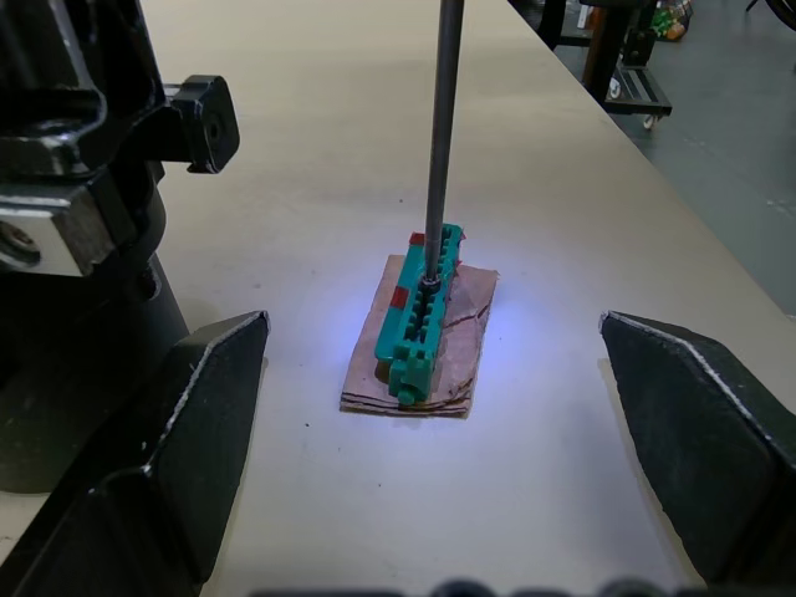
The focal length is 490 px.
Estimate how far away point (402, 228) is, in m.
0.146
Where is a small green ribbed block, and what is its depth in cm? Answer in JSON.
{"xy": [407, 345], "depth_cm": 9.6}
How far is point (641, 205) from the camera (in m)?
0.156
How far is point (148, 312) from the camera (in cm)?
8.1
